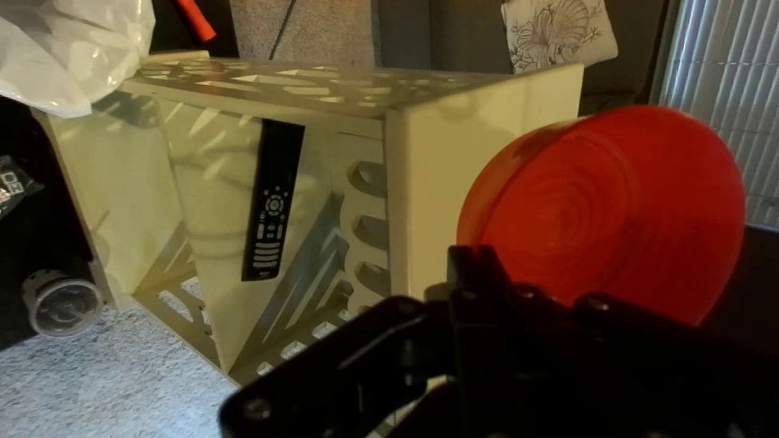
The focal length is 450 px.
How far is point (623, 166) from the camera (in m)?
0.200
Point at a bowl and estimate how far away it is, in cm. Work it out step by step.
Location: (608, 207)
Edges: (474, 184), (743, 226)
Apparent span = √((743 − 474)² + (226 − 184)²) = 272 px
Real span ≈ 11.5 cm
Depth = focal length × real span ÷ apparent span = 450 × 11.5 ÷ 272 = 19.0 cm
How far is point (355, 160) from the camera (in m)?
0.297
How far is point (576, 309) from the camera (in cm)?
12.2
